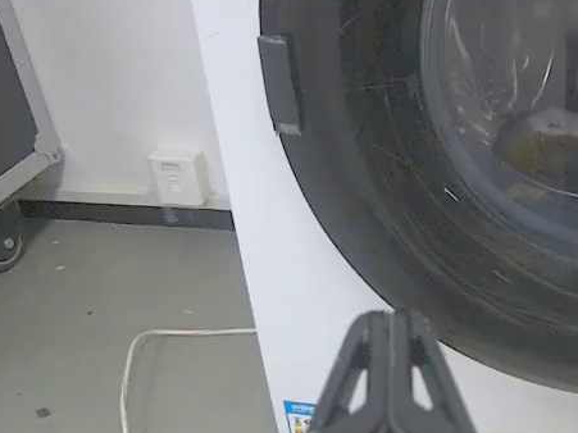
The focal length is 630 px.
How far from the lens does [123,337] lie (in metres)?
1.00

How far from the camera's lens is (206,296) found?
106.2 cm

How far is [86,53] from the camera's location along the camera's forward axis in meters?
1.17

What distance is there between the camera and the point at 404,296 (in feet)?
1.51

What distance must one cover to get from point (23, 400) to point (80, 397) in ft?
0.27

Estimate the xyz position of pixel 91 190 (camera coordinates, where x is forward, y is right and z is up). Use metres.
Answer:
(1.323, -0.382, 0.045)

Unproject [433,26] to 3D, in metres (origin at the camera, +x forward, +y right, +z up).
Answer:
(0.412, 0.093, 0.123)

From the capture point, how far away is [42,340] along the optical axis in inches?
40.49

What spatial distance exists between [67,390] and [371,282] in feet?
1.98

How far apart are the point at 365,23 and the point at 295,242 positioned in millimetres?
186

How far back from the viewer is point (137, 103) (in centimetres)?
118.7

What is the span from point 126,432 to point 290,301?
371 mm

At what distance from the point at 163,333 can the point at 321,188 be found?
612 mm

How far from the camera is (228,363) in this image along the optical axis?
90.1 centimetres

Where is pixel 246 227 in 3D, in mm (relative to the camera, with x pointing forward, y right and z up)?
(520, -34, -10)

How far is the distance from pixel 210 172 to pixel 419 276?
788mm

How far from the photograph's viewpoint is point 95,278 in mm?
1169

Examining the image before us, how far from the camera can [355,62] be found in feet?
1.34
